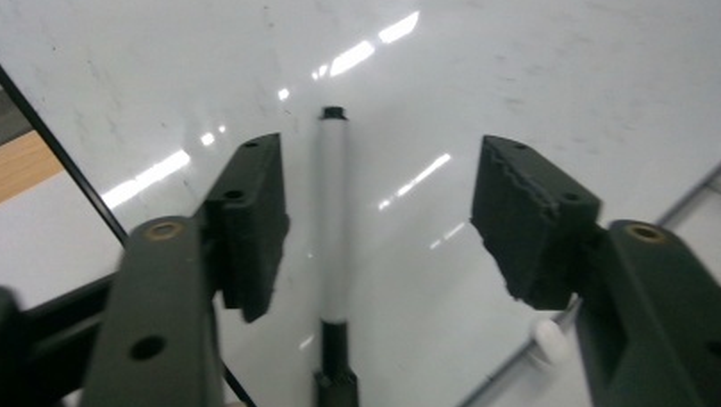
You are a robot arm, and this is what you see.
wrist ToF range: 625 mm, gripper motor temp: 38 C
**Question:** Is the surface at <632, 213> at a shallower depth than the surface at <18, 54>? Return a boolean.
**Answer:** false

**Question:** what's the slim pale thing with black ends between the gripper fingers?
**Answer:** a marker

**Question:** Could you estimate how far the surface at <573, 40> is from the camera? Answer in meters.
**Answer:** 0.180

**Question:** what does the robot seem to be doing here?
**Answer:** It looks like it's lining up its open gripper to grab the marker.

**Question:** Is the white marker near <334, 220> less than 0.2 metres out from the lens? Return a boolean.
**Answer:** true

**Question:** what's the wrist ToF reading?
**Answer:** 625 mm

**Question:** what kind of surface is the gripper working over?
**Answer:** It's a glossy, smudged white surface that looks like a whiteboard.

